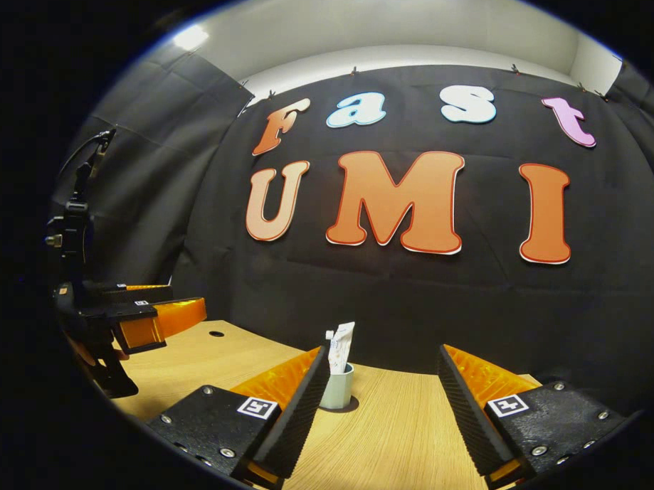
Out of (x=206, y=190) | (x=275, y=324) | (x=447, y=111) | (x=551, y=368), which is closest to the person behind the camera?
(x=551, y=368)

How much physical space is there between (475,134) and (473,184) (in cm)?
18.0

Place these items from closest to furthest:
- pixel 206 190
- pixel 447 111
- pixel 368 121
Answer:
pixel 447 111, pixel 368 121, pixel 206 190

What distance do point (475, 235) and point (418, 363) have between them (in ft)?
1.335

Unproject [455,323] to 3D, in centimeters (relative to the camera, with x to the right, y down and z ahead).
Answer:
(29.5, 21.4, 44.7)

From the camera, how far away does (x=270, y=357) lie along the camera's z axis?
1.897 ft

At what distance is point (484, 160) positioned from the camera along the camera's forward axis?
428 mm

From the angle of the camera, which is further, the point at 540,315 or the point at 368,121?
the point at 368,121

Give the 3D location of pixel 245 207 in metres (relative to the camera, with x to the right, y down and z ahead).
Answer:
(-0.330, -0.166, 0.852)

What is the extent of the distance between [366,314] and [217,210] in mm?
758

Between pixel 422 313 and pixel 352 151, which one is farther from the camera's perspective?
pixel 352 151

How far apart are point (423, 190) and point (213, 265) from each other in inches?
33.19

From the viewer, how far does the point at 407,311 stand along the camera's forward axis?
0.508m

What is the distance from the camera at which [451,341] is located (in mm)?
450

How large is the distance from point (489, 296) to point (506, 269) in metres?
0.082

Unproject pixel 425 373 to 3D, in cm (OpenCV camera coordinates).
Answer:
(24.9, 40.7, 48.9)

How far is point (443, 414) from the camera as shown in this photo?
0.939 feet

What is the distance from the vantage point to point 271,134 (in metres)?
0.840

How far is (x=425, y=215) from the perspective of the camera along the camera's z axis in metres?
0.493

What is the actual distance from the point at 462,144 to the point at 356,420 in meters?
0.755

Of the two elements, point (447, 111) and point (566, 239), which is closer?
point (566, 239)

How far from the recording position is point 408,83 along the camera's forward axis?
57.1cm

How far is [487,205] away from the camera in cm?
42.0
